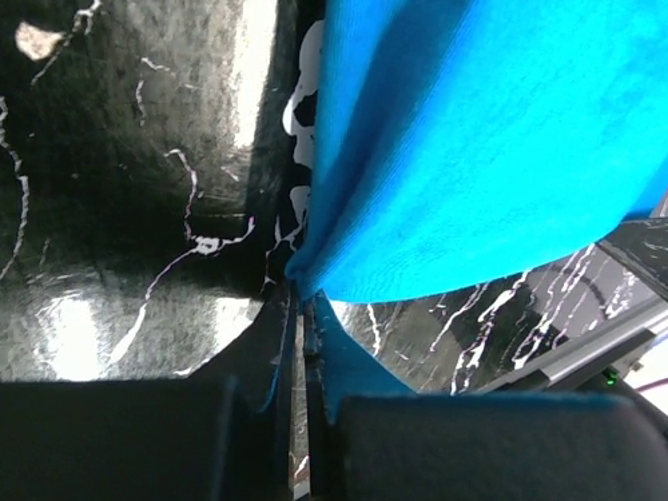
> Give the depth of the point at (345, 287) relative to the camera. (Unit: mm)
I'd say 153 millimetres.
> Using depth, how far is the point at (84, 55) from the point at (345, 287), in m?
Roughly 0.09 metres.
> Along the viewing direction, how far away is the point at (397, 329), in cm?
That's 21 centimetres.
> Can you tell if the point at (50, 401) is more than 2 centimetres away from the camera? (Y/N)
Y.
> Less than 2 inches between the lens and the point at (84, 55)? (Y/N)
N.
